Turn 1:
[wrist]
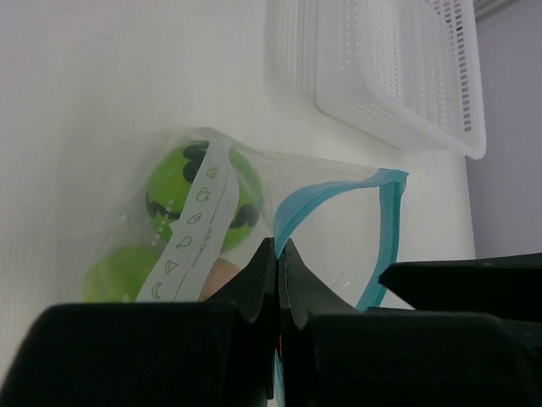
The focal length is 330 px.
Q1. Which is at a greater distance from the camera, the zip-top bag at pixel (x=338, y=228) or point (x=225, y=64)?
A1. zip-top bag at pixel (x=338, y=228)

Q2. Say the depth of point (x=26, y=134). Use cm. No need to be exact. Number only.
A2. 22

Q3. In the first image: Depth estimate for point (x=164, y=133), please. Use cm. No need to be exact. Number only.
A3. 28

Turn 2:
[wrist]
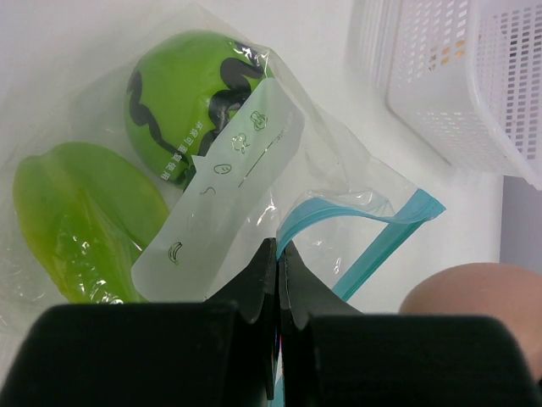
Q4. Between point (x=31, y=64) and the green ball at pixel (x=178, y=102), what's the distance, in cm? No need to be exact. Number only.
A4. 9

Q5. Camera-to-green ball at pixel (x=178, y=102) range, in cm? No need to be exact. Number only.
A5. 14

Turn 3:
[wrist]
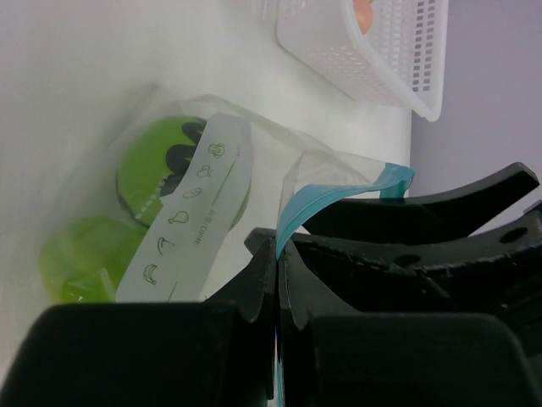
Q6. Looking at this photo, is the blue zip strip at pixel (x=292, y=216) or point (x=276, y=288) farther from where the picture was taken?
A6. blue zip strip at pixel (x=292, y=216)

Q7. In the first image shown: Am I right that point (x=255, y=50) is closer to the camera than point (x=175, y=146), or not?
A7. no

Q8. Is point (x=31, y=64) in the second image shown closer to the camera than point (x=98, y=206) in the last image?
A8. yes

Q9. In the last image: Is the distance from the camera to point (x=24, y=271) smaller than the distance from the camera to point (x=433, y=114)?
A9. yes

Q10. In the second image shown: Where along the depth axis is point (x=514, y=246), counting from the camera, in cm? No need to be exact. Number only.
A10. 61

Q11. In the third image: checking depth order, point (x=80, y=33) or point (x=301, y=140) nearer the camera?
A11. point (x=80, y=33)

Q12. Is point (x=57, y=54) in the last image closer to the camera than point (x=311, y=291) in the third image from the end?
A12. no

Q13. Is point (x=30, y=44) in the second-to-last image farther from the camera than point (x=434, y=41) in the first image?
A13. no

